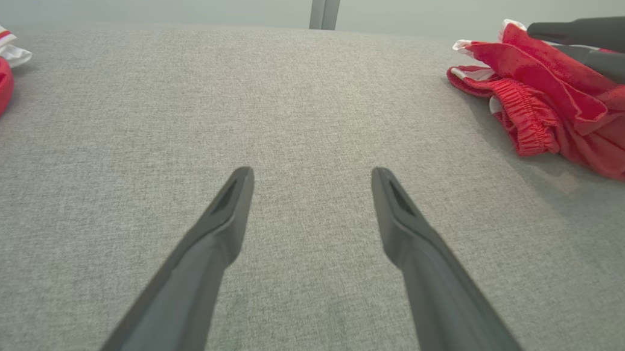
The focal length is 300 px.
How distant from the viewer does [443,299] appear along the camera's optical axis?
68 mm

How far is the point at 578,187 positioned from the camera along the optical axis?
23.6 cm

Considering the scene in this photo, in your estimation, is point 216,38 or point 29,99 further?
point 216,38

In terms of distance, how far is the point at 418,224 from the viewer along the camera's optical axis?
0.084m

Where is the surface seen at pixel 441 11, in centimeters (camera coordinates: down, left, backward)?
(-45.2, -35.6, -79.3)

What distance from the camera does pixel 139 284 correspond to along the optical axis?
137 millimetres

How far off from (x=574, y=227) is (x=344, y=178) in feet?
0.548

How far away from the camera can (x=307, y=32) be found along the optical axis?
1.181 feet

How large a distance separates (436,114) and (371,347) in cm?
20.7

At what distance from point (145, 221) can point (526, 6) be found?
1157mm

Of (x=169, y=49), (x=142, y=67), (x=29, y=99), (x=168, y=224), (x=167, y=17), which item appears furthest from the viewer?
(x=167, y=17)

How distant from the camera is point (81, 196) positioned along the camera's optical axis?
158mm

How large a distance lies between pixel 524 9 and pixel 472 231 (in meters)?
1.024

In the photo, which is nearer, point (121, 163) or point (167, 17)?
point (121, 163)

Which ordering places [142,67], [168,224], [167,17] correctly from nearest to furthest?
[168,224] < [142,67] < [167,17]

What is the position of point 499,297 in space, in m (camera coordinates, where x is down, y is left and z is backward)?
(0.068, -0.104, -0.167)

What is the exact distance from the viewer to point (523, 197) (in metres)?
0.218

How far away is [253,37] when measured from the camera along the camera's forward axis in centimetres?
32.8

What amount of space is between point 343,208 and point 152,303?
0.437 ft

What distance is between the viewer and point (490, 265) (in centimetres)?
17.9

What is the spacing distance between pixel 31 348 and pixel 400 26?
90.2cm

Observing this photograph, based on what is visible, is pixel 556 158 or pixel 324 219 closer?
pixel 324 219

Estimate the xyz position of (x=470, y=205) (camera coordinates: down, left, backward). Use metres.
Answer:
(0.020, -0.108, -0.205)
